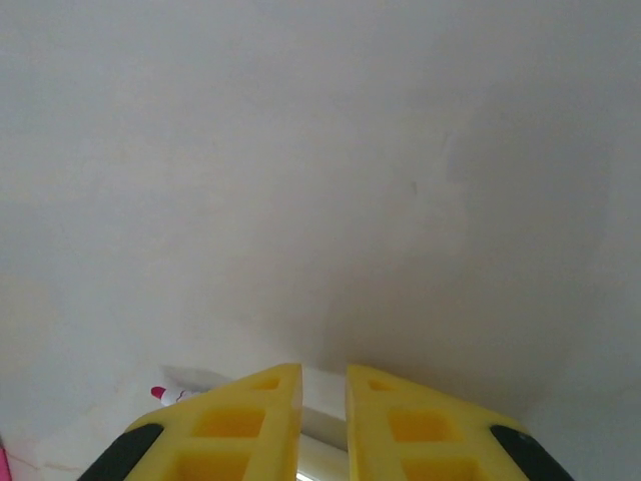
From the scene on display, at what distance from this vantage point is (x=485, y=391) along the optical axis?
0.082m

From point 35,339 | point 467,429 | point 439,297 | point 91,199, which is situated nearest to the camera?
point 467,429

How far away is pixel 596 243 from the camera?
0.069m

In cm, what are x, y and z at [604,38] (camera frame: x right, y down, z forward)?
(4.7, -3.3, 6.4)

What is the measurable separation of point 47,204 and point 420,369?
130mm

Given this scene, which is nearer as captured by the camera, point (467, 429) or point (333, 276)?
point (467, 429)

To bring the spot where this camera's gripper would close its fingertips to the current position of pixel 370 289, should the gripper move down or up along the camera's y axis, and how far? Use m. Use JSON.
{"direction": "up", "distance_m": 0.023}

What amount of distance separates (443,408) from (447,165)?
0.045m

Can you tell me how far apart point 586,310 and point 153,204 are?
0.351ft

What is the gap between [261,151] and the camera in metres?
0.094

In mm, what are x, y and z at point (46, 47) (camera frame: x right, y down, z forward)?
(-83, -59, 119)

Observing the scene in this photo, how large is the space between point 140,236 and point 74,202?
3.0cm

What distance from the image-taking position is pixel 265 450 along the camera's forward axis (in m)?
0.057

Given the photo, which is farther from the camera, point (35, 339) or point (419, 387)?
point (35, 339)

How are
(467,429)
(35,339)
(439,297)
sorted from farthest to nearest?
1. (35,339)
2. (439,297)
3. (467,429)

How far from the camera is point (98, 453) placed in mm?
146

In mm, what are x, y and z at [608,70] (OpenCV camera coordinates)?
(48, -28, 64)

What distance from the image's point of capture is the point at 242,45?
0.092m

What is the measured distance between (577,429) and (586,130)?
56 mm

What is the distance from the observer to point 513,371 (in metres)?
0.079

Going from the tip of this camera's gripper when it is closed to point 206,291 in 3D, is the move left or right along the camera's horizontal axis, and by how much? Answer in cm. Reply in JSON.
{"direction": "left", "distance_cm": 3.2}

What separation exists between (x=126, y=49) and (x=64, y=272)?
7.8 cm

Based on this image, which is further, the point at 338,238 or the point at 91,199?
the point at 91,199

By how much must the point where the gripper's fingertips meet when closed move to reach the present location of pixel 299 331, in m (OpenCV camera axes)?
(-0.006, -0.011, 0.005)

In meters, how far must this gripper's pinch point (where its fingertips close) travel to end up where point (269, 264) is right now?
0.031

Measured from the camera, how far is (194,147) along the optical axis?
0.336ft

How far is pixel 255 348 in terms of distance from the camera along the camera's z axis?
10.5 centimetres
